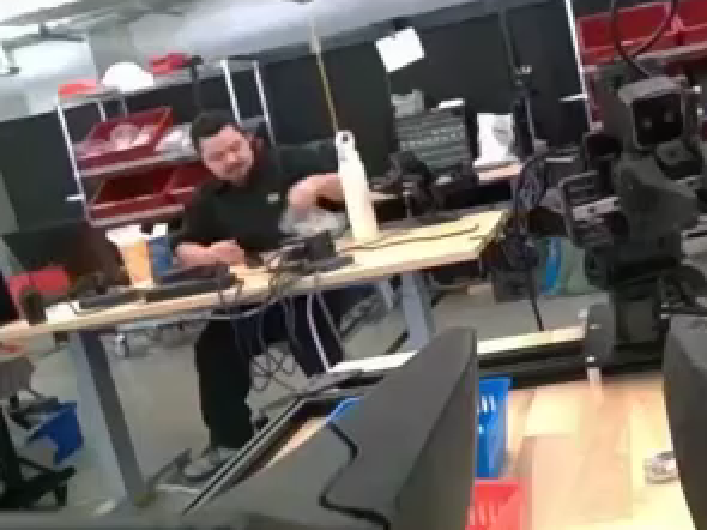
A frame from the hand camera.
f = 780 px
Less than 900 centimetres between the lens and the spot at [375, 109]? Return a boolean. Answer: true
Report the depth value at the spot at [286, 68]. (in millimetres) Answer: 4345
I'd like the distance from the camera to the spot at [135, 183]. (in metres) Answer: 4.00
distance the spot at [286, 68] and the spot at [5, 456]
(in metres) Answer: 2.31
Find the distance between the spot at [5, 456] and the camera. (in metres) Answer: 3.21
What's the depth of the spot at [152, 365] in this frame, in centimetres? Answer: 459
